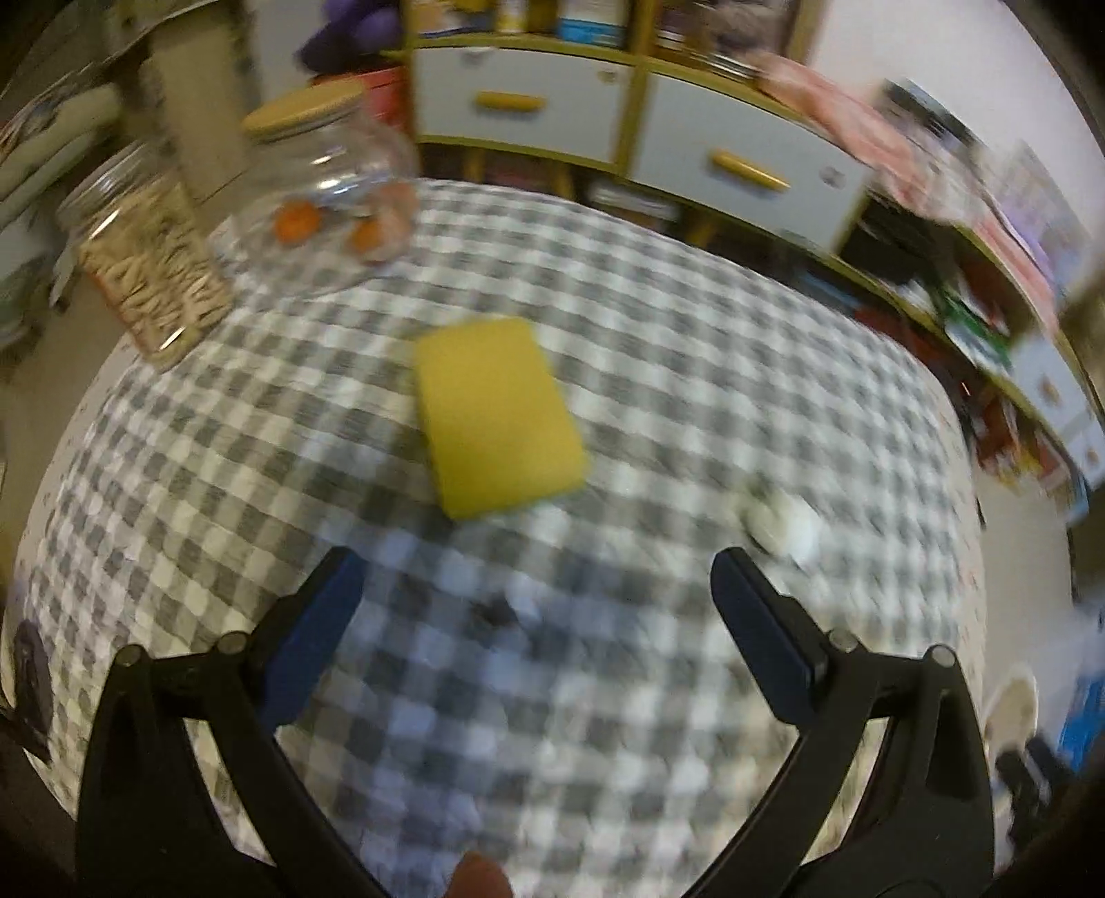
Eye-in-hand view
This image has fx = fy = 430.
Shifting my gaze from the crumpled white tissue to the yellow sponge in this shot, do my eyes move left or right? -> left
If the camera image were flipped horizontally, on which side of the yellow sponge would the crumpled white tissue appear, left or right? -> left
